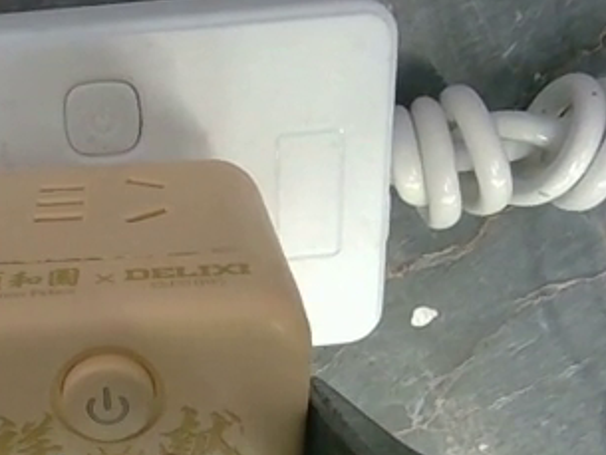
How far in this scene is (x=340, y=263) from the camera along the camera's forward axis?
197 millimetres

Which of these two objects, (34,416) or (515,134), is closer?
(34,416)

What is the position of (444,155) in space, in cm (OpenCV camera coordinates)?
(2.9, -1.5, 19.6)

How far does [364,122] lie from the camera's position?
18.5cm

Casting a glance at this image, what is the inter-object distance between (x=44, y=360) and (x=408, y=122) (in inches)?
4.37

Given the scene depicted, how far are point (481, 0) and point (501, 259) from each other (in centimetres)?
6.9

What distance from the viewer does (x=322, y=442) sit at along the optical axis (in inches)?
4.82

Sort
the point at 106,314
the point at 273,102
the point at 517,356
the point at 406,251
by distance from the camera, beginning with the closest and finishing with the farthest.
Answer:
the point at 106,314
the point at 273,102
the point at 406,251
the point at 517,356

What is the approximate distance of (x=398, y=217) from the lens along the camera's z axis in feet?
0.759

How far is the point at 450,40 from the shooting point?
0.217 meters

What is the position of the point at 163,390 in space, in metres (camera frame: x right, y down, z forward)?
(-0.019, 0.022, 0.116)

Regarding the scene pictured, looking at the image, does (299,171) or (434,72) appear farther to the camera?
(434,72)

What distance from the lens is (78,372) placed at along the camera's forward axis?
0.366 ft

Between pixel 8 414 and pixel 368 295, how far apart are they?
106mm

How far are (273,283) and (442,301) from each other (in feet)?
0.428

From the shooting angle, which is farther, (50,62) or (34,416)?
(50,62)

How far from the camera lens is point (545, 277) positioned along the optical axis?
0.819 ft

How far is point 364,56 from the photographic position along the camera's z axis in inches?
7.09

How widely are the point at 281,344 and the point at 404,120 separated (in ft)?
0.301

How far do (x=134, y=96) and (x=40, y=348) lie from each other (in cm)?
7.4

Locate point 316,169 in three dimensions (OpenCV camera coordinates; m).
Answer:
(0.002, -0.012, 0.187)

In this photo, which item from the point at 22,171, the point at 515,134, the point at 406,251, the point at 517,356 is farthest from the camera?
the point at 517,356

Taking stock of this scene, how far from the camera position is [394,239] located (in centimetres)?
23.4
